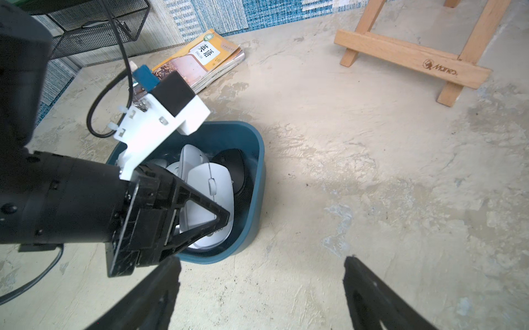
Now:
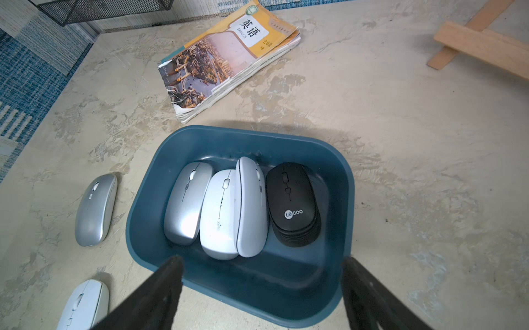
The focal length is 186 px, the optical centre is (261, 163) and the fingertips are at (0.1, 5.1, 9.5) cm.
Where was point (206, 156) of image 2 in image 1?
[163, 154]
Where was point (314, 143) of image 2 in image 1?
[238, 124]
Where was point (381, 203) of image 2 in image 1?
[303, 172]
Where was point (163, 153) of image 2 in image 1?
[118, 153]
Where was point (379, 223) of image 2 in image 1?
[301, 188]
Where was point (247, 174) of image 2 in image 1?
[189, 158]
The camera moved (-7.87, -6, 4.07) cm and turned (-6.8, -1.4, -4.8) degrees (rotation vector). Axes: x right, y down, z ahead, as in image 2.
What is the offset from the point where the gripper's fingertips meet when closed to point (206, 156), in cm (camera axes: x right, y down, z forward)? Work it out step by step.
Match in image 1: (163, 154)
Lens distortion: small
With the camera's turn undone = (163, 154) rotated by (6.8, 1.4, 4.8) degrees = (169, 124)
Shift in x = 169 - 206 = -37 px
Pixels from centre = 169 - 261 = -92 px
Depth = (focal length * move right - pixels from centre * move ahead) / shift = (186 * (-7.87) - (-92) * 4.07) / (-37) = (-1463.82 - (-374.44)) / (-37) = -1089.38 / (-37) = 29.4 cm
Right of the camera = (x - centre x) * depth / focal length = (206 - 261) * 29.4 / 186 = -8.7 cm
Down from the camera = (y - centre y) * depth / focal length = (156 - 163) * 29.4 / 186 = -1.1 cm
Offset = (right, down, depth) - fingertips = (-8.7, -1.1, 29.4) - (0.1, 5.1, 9.5) = (-8.8, -6.2, 19.9) cm
Between the fingers? no
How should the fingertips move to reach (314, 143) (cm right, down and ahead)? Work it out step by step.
Match in image 1: (238, 124)
Lens distortion: small
With the camera's turn undone = (238, 124) rotated by (6.8, 1.4, 4.8) degrees = (246, 99)
Shift in x = 246 - 314 = -68 px
Pixels from centre = 246 - 261 = -15 px
Depth = (focal length * move right - pixels from centre * move ahead) / shift = (186 * (-7.87) - (-15) * 4.07) / (-68) = (-1463.82 - (-61.05)) / (-68) = -1402.77 / (-68) = 20.6 cm
Right of the camera = (x - centre x) * depth / focal length = (314 - 261) * 20.6 / 186 = 5.9 cm
Down from the camera = (y - centre y) * depth / focal length = (143 - 163) * 20.6 / 186 = -2.2 cm
Offset = (right, down, depth) - fingertips = (5.9, -2.2, 20.6) - (0.1, 5.1, 9.5) = (5.8, -7.3, 11.1) cm
Between the fingers? no
